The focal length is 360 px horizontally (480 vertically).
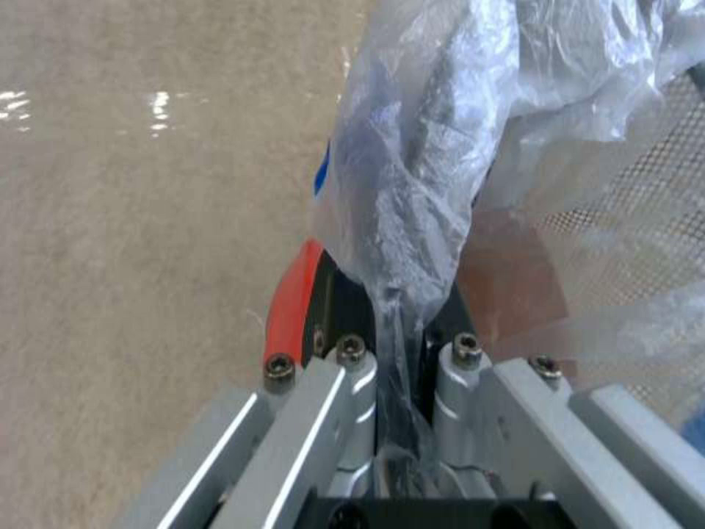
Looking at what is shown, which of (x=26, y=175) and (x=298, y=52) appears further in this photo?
(x=298, y=52)

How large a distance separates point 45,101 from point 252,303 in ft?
0.904

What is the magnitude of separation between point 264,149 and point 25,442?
1.099 ft

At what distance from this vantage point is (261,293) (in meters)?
0.430

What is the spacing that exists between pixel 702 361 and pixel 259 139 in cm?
42.6

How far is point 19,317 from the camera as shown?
14.19 inches

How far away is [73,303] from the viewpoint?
1.229 feet

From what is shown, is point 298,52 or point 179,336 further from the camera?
point 298,52

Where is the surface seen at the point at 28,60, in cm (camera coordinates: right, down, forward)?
(-35.0, -16.5, 38.7)

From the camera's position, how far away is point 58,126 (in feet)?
1.274

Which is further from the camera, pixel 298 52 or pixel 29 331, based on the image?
pixel 298 52

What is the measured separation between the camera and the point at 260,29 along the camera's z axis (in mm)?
466

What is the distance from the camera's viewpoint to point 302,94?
0.473 meters

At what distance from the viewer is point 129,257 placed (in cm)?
39.4

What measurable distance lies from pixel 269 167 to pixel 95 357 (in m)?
0.246

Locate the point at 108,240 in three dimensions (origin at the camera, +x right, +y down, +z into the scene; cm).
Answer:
(-26.5, -1.9, 39.0)

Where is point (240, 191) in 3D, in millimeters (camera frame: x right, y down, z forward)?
(-134, -66, 437)

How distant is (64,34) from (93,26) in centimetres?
2.9

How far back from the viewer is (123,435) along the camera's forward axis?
1.227 feet

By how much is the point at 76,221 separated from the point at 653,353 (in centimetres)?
49.4

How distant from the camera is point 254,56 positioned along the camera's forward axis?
1.509 ft
